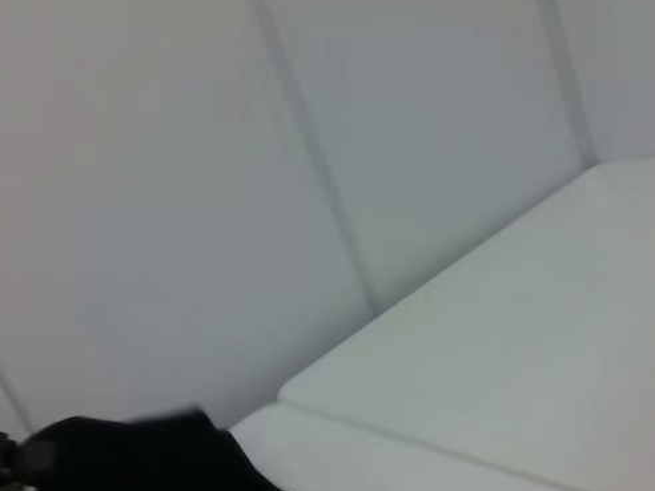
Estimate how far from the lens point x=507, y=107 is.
1.047 metres
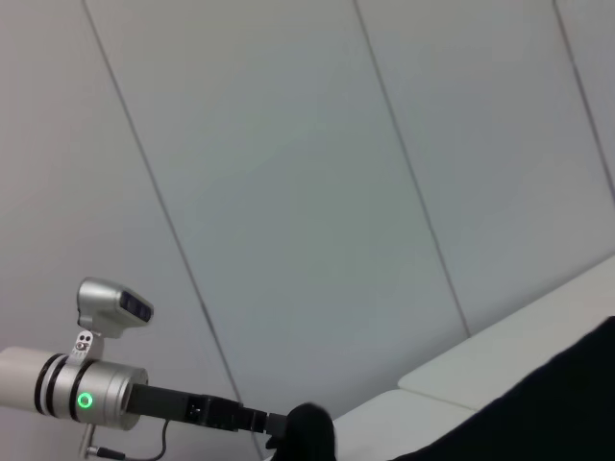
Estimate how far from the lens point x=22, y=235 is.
0.750 metres
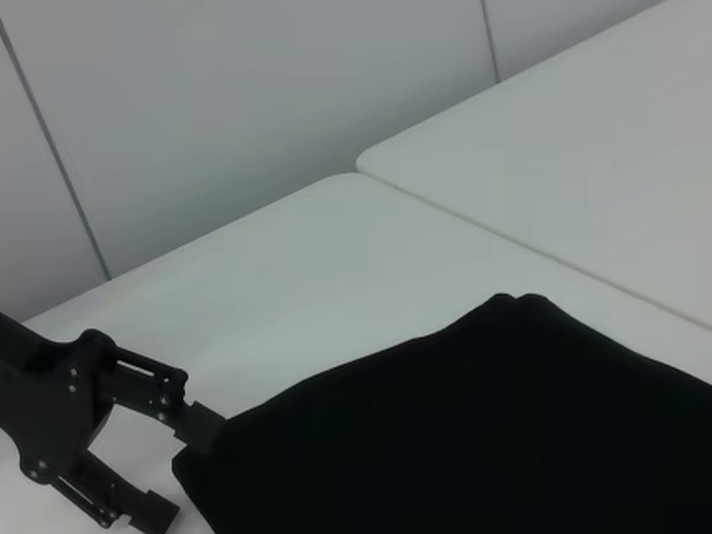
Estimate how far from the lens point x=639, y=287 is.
0.581 metres
